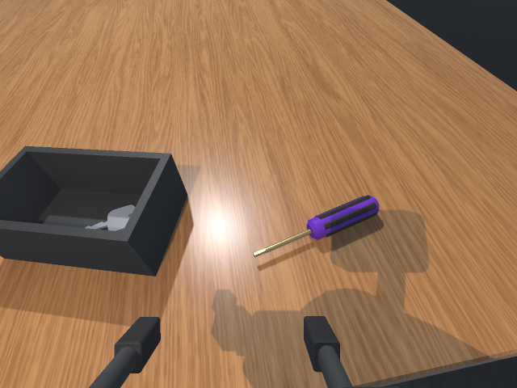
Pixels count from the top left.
How far is the key beyond where the jaws currently end, along the gripper axis? Use a full sentence.
Answer:
The approach depth from the fingertips to the key is about 14.1 centimetres.
What's the approach distance from the fingertips to the screwdriver? Use a full sentence.
Answer:
In the pointing direction, the distance still to close between the jaws and the screwdriver is 10.5 centimetres.
What's the lateral misalignment of the key relative to the jaws? Use a full sentence.
Answer:
The side offset from the fingertips to the key works out to 12.2 centimetres to the left.
What move in the gripper's own frame would carry the fingertips to the bin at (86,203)? Use a full sentence.
Answer:
Using the gripper's own axes, the move from the fingertips to the bin is 16.2 centimetres to the left, 5.2 centimetres up and 16.2 centimetres forward.
How should the jaws travel relative to themselves to get to pixel (169,385)? Use a full sentence.
Answer:
In the tool frame, pixel (169,385) is offset from the fingertips by 4.6 centimetres to the left, 6.4 centimetres down and 5.4 centimetres forward.
Which is nearer the fingertip pads, pixel (443,141) or pixel (427,335)? Use a full sentence.
Answer:
Between pixel (443,141) and pixel (427,335), the end effector is closest to pixel (427,335).
How much should the hand move up or down, in its own frame, to line up with the key? Use a full sentence.
Answer:
To bring the jaws onto the key vertically in the wrist view, the gripper should travel 3.7 centimetres up.
lateral offset of the screwdriver from the gripper fingers? Use a full sentence.
Answer:
With respect to the gripper tips, the lateral displacement of the screwdriver is 7.6 centimetres to the right.
